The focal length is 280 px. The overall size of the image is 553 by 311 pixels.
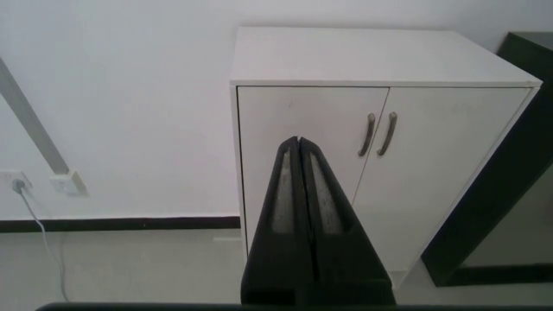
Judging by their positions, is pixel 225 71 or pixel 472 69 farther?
pixel 225 71

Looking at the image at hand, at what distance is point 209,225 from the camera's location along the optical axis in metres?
1.18

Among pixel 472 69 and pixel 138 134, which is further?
pixel 138 134

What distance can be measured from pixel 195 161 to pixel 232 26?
18.08 inches

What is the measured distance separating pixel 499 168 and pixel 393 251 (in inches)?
14.38

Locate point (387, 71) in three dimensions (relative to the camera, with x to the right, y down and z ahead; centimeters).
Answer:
(20.0, -15.7, 50.7)

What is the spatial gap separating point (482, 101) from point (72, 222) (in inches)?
54.36

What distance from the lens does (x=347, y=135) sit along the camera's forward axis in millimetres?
552

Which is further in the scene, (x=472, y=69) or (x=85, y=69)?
(x=85, y=69)

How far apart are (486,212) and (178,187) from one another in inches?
38.55

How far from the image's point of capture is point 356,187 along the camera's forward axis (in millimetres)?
659

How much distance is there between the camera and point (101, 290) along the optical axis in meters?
1.02

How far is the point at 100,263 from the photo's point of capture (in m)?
1.08

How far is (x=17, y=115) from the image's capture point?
0.79 metres

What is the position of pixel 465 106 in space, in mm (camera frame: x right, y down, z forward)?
(354, -99, 529)

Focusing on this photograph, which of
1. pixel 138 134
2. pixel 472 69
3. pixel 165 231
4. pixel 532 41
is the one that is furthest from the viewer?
pixel 165 231

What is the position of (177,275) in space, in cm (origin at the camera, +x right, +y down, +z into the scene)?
(-36.7, 43.4, 106.5)

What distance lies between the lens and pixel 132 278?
3.453 ft

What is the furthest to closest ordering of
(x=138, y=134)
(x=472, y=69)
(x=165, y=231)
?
1. (x=165, y=231)
2. (x=138, y=134)
3. (x=472, y=69)

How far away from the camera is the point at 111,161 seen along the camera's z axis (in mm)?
942

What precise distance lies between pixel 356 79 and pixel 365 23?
1.043 ft

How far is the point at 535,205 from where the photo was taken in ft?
2.49

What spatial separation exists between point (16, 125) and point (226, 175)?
63.3 centimetres
